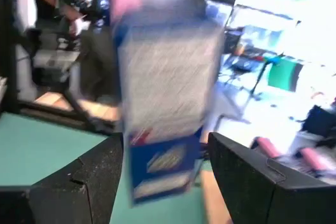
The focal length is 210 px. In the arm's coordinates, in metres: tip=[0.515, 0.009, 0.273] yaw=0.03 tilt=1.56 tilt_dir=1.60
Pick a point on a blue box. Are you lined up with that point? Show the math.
Blue box: at (165, 102)
Spot straight below the gripper: (172, 142)
Offset right in the image ≈ -0.009 m
Offset up in the image ≈ -0.007 m (measured in the arm's xy plane; from this camera angle, the point appears above the landing spot)
Image right, in the arm's axes = (cos(yaw), sin(yaw)) = (cos(0.03), sin(0.03)) = (1.000, 0.030)
Image up, in the arm's axes = (-sin(yaw), cos(yaw)) = (-0.030, 1.000)
Move = offset right × image right + offset up × image up = -0.009 × (1.000, 0.030) + (-0.007) × (-0.030, 1.000) = (-0.009, -0.007) m
New position = tip + move = (0.515, 0.009) + (-0.009, -0.007) = (0.506, 0.002) m
Length of the move = √((-0.009)² + (-0.007)²) = 0.011 m
Lined up (within 0.02 m)? 0.011 < 0.02, so yes
